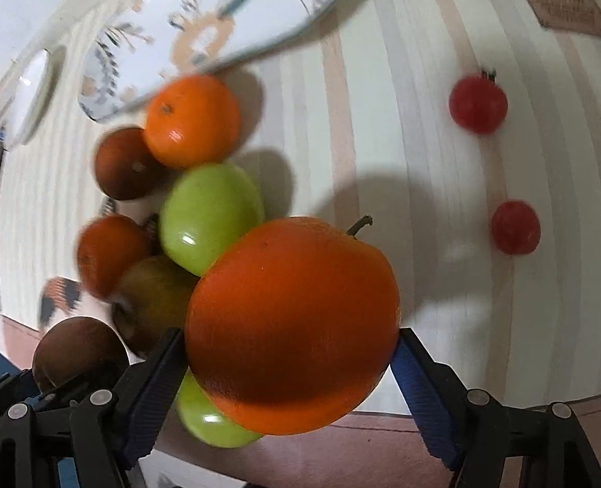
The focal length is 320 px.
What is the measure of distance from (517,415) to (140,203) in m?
0.259

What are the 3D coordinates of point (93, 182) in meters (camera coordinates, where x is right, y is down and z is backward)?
(-0.198, -0.060, -0.256)

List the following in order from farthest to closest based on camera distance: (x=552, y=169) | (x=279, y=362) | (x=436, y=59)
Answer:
(x=436, y=59)
(x=552, y=169)
(x=279, y=362)

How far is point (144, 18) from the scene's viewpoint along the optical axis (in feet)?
0.765

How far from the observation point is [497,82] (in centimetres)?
13.9

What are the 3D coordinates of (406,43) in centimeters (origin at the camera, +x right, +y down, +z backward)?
(6.5, -12.1, -15.8)

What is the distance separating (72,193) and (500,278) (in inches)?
14.67

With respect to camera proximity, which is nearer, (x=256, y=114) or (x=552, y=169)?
(x=552, y=169)

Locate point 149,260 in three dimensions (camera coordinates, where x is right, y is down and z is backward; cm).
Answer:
(-8.5, 0.9, -16.6)

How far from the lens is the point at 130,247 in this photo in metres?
0.189

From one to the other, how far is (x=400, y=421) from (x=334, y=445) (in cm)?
4.5

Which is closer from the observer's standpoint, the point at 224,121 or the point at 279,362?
the point at 279,362

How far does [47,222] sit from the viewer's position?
295mm

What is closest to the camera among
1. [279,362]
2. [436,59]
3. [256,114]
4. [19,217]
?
[279,362]

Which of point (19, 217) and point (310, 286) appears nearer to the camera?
point (310, 286)

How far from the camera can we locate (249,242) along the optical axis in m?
0.099

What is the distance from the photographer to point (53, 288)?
11.22 inches

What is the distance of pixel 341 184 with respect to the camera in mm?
171

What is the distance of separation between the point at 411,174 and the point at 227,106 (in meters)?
0.108

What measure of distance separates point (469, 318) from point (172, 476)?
1.755 metres

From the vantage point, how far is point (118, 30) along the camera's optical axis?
0.238 meters

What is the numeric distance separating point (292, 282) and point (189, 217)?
8.2cm

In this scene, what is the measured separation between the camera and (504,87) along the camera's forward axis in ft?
0.451
